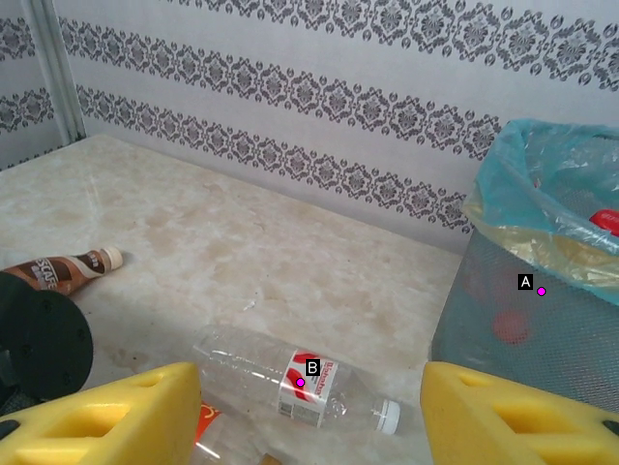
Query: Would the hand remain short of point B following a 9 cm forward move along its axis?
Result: Yes
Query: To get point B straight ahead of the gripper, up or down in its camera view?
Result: down
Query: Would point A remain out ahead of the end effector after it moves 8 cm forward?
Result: Yes
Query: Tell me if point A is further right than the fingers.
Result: Yes
